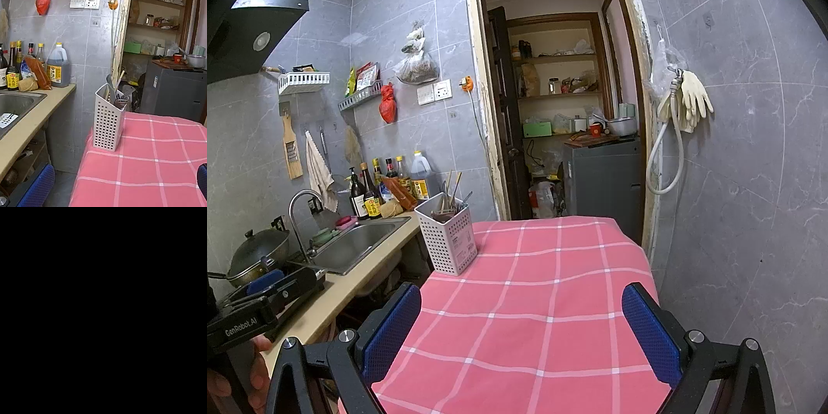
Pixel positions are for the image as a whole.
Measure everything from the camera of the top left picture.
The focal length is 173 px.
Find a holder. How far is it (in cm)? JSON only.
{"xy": [108, 120], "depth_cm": 46.0}
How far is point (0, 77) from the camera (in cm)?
74.6
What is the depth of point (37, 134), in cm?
100.1
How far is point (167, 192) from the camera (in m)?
0.365
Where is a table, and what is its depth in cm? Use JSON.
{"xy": [156, 200], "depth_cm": 34.0}
